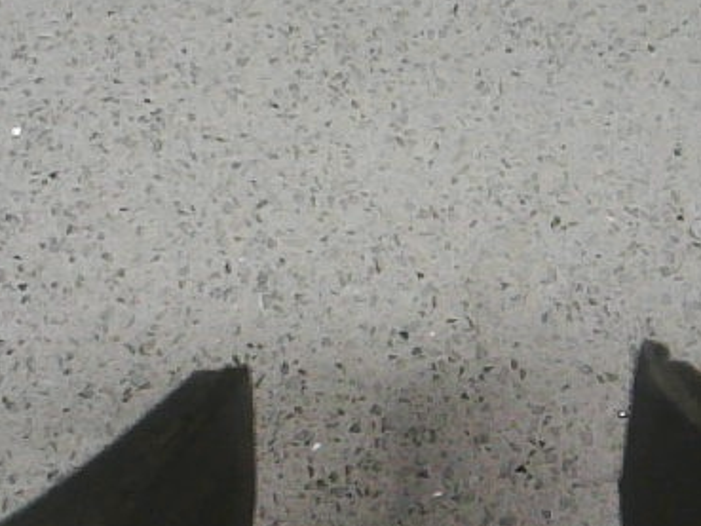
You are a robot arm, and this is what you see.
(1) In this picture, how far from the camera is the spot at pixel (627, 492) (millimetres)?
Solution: Approximately 119 millimetres.
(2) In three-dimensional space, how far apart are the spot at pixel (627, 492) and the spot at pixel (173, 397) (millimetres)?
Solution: Around 58 millimetres.
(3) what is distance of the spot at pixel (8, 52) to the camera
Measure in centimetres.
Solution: Its depth is about 26.2 centimetres.
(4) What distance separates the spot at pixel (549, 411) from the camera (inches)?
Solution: That's 8.9 inches.
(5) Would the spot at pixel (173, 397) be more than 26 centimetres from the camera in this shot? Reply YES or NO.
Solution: NO
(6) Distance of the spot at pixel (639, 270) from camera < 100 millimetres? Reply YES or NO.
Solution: NO
